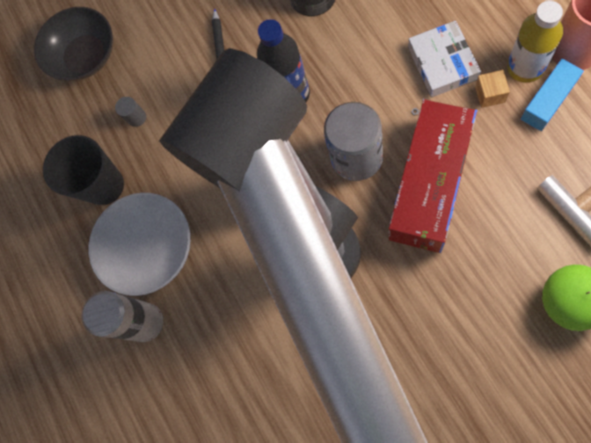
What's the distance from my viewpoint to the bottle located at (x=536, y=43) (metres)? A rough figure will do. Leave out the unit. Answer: 0.76
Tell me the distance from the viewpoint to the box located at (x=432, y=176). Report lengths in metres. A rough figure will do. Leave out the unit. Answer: 0.77
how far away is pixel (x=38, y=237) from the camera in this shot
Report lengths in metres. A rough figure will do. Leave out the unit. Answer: 0.90
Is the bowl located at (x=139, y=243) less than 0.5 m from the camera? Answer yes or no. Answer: no
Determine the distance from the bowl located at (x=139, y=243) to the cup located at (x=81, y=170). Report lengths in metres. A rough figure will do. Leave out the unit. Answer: 0.14
